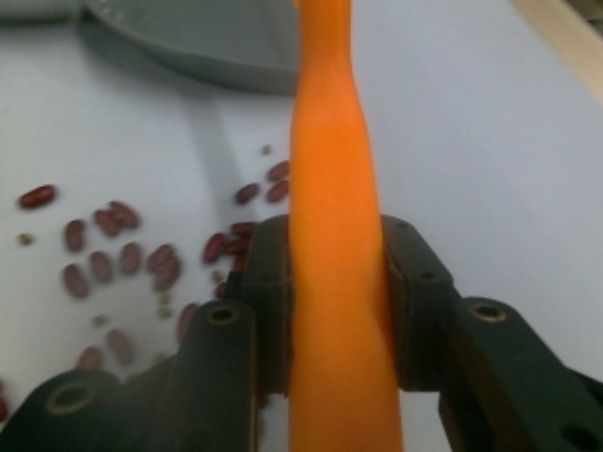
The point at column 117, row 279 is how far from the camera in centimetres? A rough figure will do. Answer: approx. 17 cm
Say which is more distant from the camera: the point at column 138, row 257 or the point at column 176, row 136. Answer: the point at column 176, row 136
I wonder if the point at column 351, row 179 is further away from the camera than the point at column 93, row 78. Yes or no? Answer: no
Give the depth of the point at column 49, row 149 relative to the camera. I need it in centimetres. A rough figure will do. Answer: approx. 20 cm
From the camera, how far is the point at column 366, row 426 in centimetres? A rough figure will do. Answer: approx. 7 cm
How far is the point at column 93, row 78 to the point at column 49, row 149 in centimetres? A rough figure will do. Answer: approx. 6 cm
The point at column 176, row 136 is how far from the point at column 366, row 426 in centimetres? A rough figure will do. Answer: approx. 18 cm
